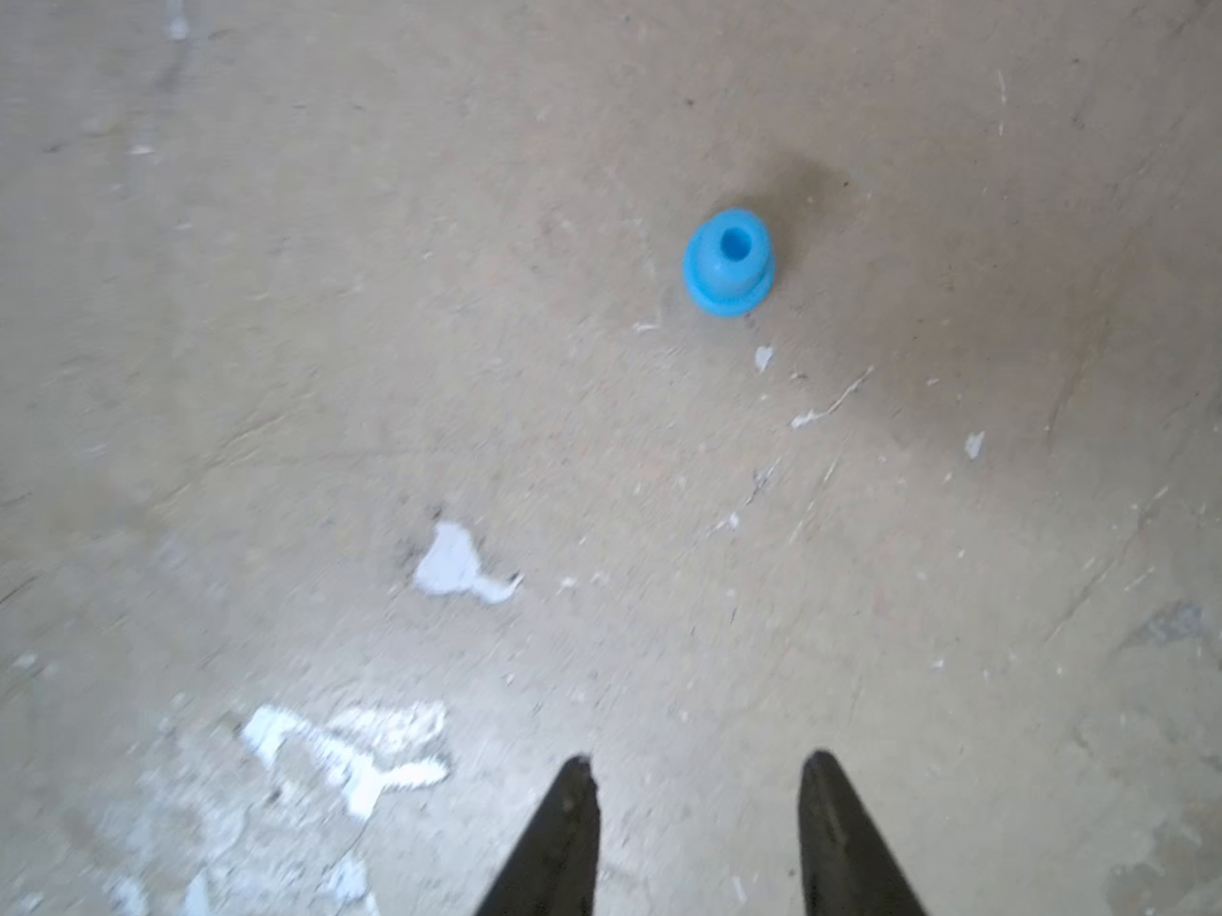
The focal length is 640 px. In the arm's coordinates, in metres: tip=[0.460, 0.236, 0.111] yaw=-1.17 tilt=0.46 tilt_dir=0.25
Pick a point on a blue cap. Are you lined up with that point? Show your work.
Blue cap: pixel (733, 251)
Going straight down, the gripper lands at: (674, 599)
Gap right in the picture ≈ 0.013 m
Gap up in the picture ≈ 0.091 m
Picture right, in the arm's axes = (cos(yaw), sin(yaw)) = (cos(-1.17), sin(-1.17)) = (0.390, -0.921)
Picture up, in the arm's axes = (-sin(yaw), cos(yaw)) = (0.921, 0.390)
Move = gap right × picture right + gap up × picture up = 0.013 × (0.390, -0.921) + 0.091 × (0.921, 0.390) = (0.089, 0.024) m
Goal = tip + move = (0.460, 0.236) + (0.089, 0.024) = (0.549, 0.260) m
Length of the move = √(0.089² + 0.024²) = 0.092 m
Lined up (within 0.02 m)? 0.092 ≥ 0.02, so no
